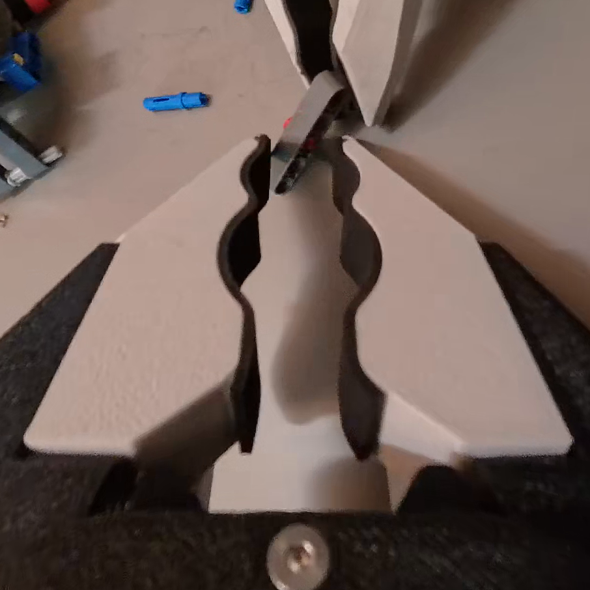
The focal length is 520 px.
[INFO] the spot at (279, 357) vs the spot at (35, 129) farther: the spot at (35, 129)
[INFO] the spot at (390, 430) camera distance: 74 millimetres
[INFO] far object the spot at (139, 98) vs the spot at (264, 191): the spot at (139, 98)
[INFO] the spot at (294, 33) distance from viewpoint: 127 millimetres
